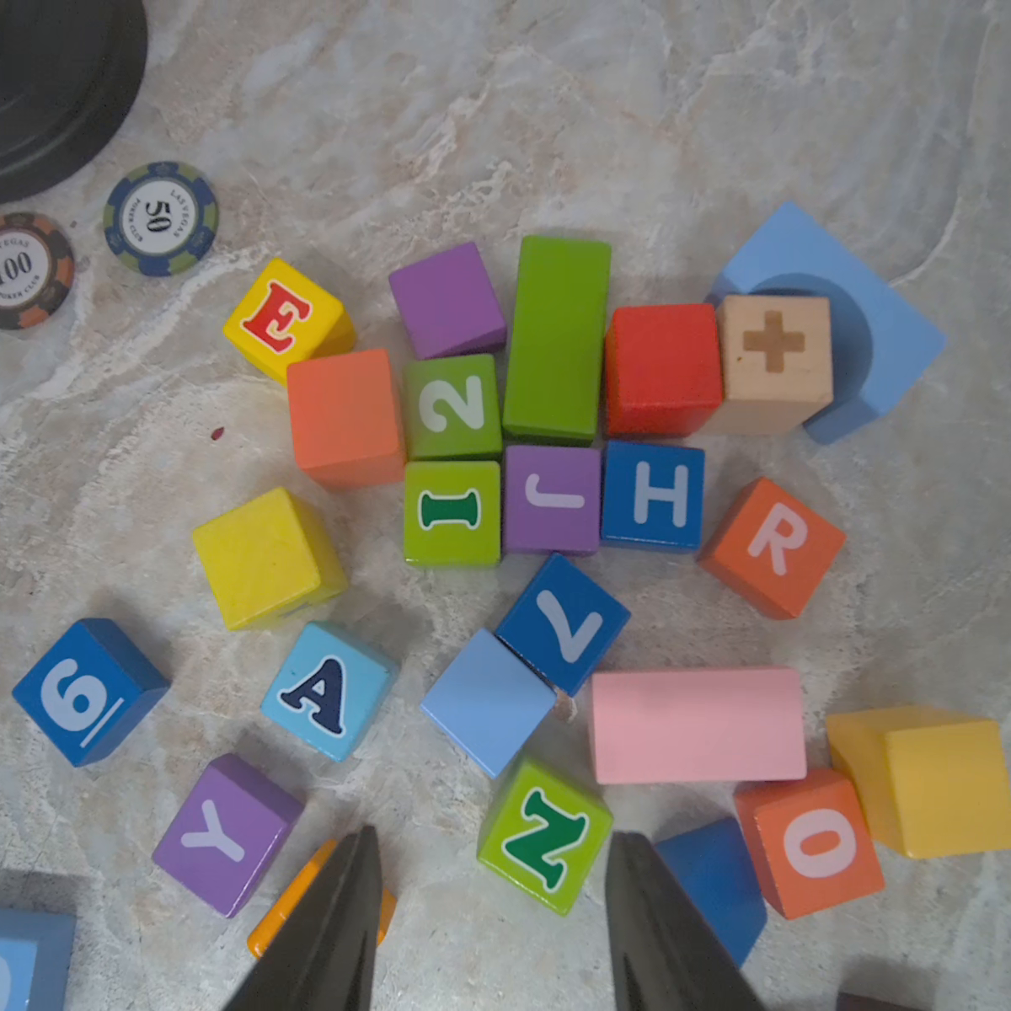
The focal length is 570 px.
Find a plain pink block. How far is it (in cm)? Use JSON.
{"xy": [676, 724], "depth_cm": 16.6}
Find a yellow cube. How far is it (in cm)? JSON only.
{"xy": [923, 760], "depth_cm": 15.0}
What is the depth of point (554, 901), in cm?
15.7
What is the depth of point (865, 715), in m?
0.170
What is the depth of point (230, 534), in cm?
16.2
